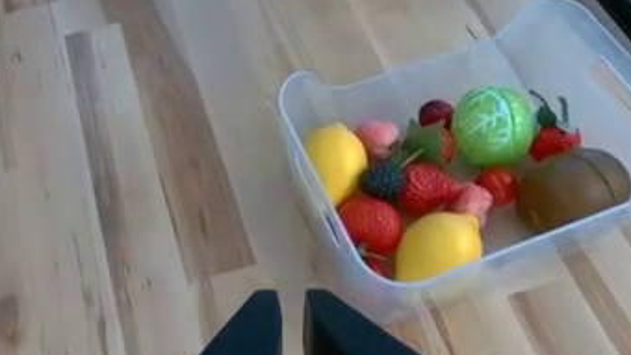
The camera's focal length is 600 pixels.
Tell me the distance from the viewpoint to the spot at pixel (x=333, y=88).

about 44.2 centimetres

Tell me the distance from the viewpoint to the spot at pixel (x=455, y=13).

about 49.4 centimetres

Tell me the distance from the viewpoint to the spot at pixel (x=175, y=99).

about 43.2 centimetres

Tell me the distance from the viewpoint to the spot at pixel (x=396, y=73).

about 45.2 centimetres

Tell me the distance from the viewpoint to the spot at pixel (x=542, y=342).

about 35.3 centimetres

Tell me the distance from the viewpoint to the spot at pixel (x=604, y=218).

about 34.4 centimetres

